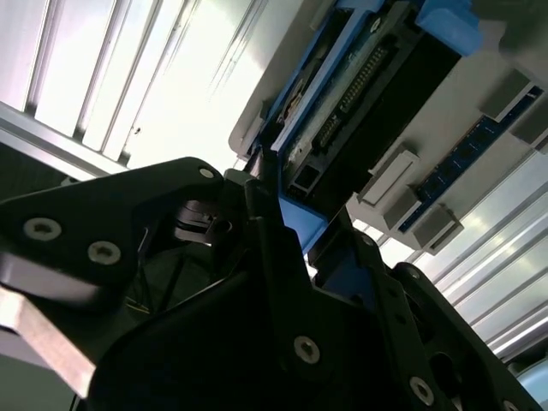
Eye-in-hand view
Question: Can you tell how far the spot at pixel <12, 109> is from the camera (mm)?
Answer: ~271mm.

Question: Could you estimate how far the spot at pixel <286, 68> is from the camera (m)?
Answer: ~0.244m.

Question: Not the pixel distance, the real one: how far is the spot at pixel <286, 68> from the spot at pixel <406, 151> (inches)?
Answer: ~4.3in.

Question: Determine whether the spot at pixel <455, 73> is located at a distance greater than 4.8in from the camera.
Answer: Yes.

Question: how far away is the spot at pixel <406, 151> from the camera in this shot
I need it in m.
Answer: ~0.259m.

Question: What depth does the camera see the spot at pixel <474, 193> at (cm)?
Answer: ~28.9cm.

